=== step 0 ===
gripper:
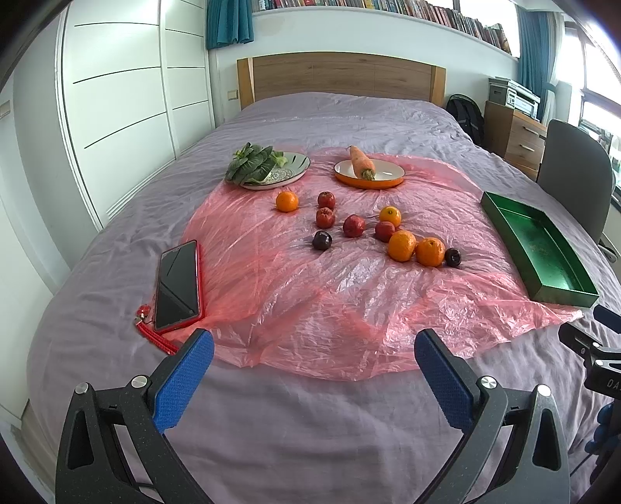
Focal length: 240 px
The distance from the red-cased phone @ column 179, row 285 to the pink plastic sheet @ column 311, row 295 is 18.3 cm.
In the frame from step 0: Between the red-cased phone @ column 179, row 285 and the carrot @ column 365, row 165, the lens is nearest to the red-cased phone.
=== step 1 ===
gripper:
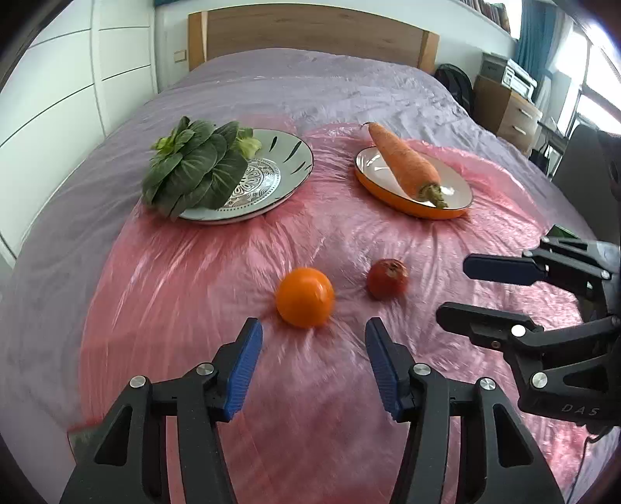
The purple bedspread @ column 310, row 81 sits 66.3 cm from the camera.
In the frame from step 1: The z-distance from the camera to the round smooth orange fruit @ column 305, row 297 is 14.5 cm.
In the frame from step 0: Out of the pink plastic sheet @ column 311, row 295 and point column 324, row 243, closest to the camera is the pink plastic sheet @ column 311, row 295.
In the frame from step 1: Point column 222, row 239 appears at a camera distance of 19.9 cm.
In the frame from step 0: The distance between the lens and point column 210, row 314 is 25.6 cm.
